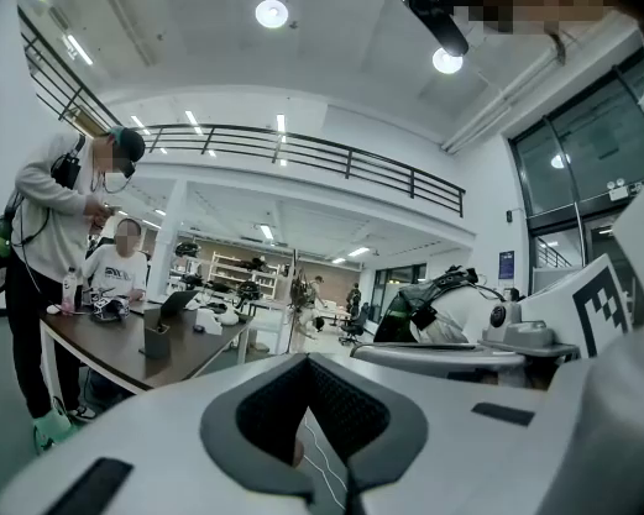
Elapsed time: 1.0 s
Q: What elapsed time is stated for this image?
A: 1.0 s
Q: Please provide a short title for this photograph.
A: Workshop Seen from a Gripper Camera
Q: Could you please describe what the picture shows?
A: A wide-angle view past a dark-padded gripper shows a high-ceilinged workshop with an upper railing, a person in a headset standing by a dark-topped table, another person seated there, and various equipment in the background.
Q: How far from the camera would you say the spot at pixel (x=250, y=145) is in m? Tell me briefly.
A: Somewhere near 2.95 m.
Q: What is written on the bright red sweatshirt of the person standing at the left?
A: The sweatshirt of the person standing at the left is not bright red; it is light grey or white.
